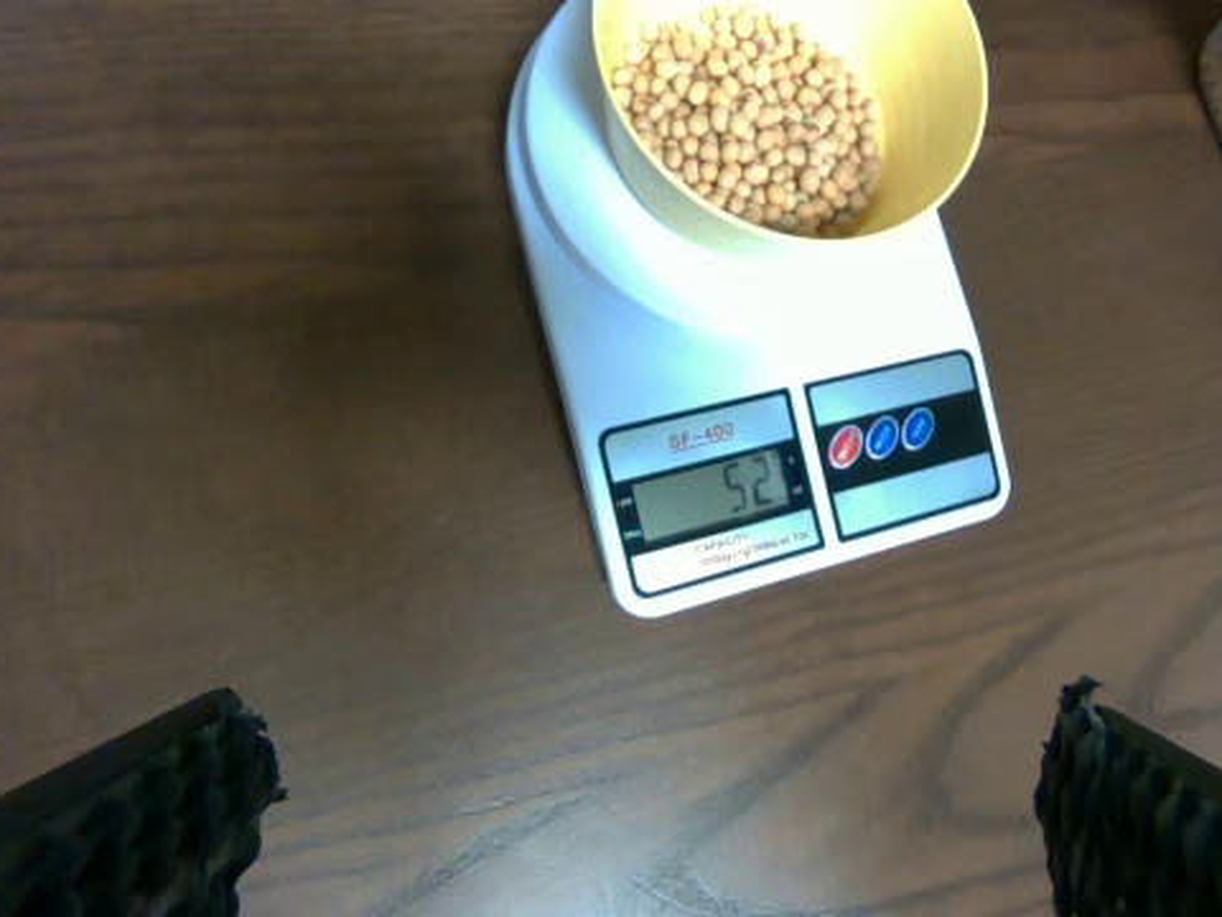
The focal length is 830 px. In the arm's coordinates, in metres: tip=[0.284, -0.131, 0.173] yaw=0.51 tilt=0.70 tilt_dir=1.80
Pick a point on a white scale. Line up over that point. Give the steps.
White scale: at (772, 378)
Spot straight below the gripper: (529, 679)
Error right in the image ≈ 0.074 m
Error up in the image ≈ 0.100 m
Image right, in the arm's axes = (cos(yaw), sin(yaw)) = (cos(0.51), sin(0.51)) = (0.873, 0.488)
Image up, in the arm's axes = (-sin(yaw), cos(yaw)) = (-0.488, 0.873)
Move = error right · image right + error up · image up = 0.074 · (0.873, 0.488) + 0.100 · (-0.488, 0.873) = (0.016, 0.123) m
Target = tip + move = (0.284, -0.131) + (0.016, 0.123) = (0.300, -0.008) m
Length of the move = √(0.016² + 0.123²) = 0.124 m
Lined up before moving (within 0.02 m)? 0.124 ≥ 0.02, so no
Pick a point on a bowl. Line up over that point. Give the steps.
Bowl: at (938, 141)
Spot straight below the gripper: (529, 679)
Error right in the image ≈ 0.110 m
Error up in the image ≈ 0.164 m
Image right, in the arm's axes = (cos(yaw), sin(yaw)) = (cos(0.51), sin(0.51)) = (0.873, 0.488)
Image up, in the arm's axes = (-sin(yaw), cos(yaw)) = (-0.488, 0.873)
Move = error right · image right + error up · image up = 0.110 · (0.873, 0.488) + 0.164 · (-0.488, 0.873) = (0.016, 0.197) m
Target = tip + move = (0.284, -0.131) + (0.016, 0.197) = (0.300, 0.066) m
Length of the move = √(0.016² + 0.197²) = 0.198 m
Lined up before moving (within 0.02 m)? 0.198 ≥ 0.02, so no
